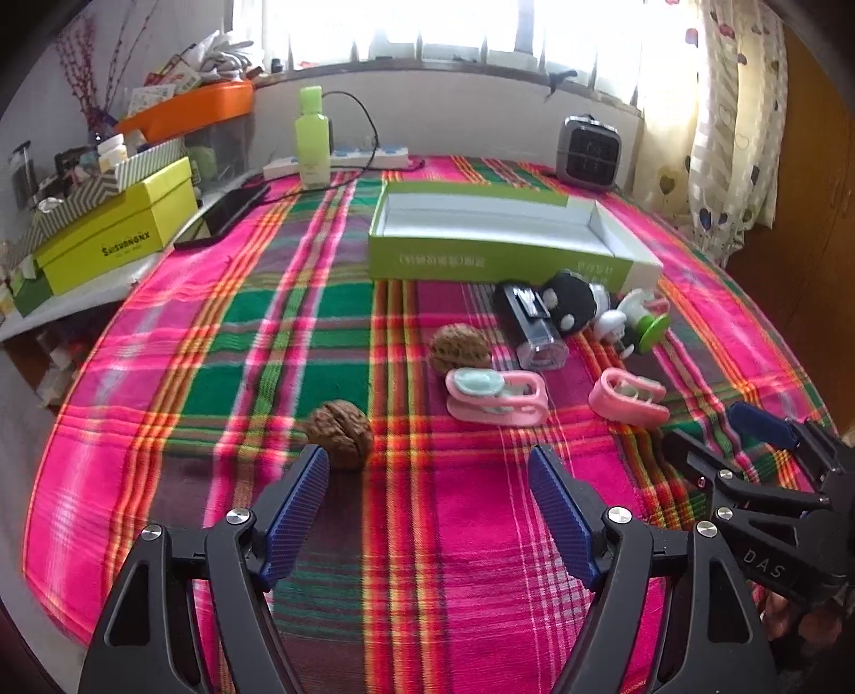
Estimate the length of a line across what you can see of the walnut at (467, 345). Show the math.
True size ≈ 3.0 cm
Edge pixels: (429, 351), (489, 343)
Size in the image = √((489 − 429)² + (351 − 343)²) = 61 px
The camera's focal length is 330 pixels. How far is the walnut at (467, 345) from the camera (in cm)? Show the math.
Depth = focal length × true size ÷ size in the image = 330 × 3.0 ÷ 61 = 16.2 cm
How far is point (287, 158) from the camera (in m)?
0.486
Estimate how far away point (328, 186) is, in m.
0.412
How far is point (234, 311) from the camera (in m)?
0.211
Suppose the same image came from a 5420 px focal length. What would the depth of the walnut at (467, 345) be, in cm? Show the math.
Depth = focal length × true size ÷ size in the image = 5420 × 3.0 ÷ 61 = 266.6 cm
